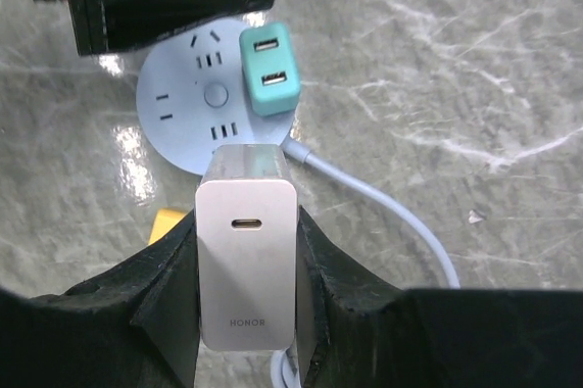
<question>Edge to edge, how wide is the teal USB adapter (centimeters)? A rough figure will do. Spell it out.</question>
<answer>Three centimetres.</answer>
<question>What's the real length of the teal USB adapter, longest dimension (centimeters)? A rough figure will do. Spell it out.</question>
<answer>Five centimetres.</answer>
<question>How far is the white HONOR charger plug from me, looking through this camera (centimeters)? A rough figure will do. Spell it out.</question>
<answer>Twelve centimetres.</answer>
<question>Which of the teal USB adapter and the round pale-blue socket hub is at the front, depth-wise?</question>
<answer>The teal USB adapter.</answer>
